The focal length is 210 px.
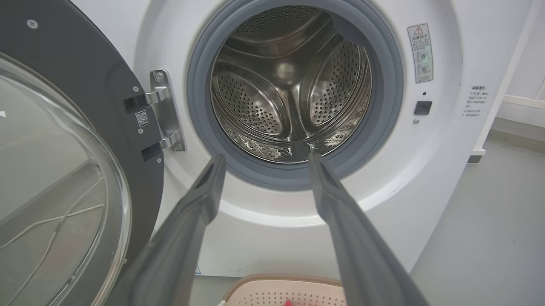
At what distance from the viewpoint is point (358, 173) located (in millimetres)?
396

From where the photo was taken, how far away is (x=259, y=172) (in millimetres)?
415

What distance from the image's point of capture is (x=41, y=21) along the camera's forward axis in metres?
0.181

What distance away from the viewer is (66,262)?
0.782 feet

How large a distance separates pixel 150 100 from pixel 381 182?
422 millimetres

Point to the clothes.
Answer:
(288, 302)

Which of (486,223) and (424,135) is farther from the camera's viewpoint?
(486,223)

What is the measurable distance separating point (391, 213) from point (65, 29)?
55.3 centimetres

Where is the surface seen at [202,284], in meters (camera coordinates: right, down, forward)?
(-0.187, 0.373, 0.564)

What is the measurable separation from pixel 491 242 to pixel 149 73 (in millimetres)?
1032

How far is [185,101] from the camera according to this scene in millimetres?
347

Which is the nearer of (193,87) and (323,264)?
(193,87)

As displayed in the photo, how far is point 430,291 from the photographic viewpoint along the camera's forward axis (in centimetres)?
51.5

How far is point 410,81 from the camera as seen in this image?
310 millimetres

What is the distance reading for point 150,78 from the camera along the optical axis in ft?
1.065

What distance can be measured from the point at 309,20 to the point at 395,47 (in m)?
0.399

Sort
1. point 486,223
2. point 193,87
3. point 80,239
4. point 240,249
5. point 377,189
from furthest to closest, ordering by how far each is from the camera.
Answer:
1. point 486,223
2. point 240,249
3. point 377,189
4. point 193,87
5. point 80,239

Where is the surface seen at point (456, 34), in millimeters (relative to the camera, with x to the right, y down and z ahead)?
(245, -150, 262)
